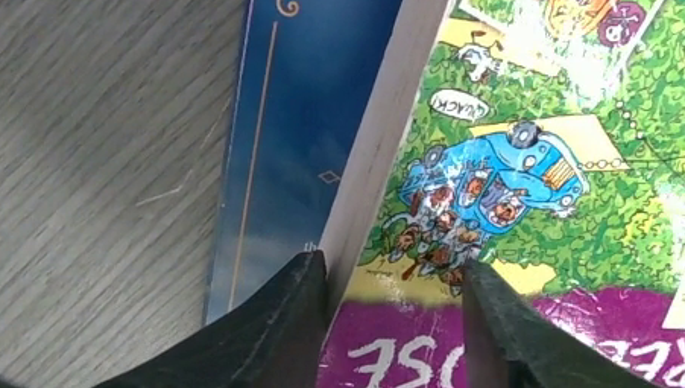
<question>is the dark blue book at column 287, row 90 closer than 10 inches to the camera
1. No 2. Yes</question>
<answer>2.</answer>
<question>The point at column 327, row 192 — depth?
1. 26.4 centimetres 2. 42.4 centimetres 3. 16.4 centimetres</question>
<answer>3.</answer>
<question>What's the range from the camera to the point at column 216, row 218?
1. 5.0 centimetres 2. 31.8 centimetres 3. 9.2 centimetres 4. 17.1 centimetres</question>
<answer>4.</answer>
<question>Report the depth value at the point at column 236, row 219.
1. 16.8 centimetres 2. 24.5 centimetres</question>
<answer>1.</answer>
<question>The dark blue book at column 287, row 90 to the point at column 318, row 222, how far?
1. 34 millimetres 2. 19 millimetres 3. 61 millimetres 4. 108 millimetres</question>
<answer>1.</answer>
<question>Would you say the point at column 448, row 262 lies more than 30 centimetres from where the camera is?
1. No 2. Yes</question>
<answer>1.</answer>
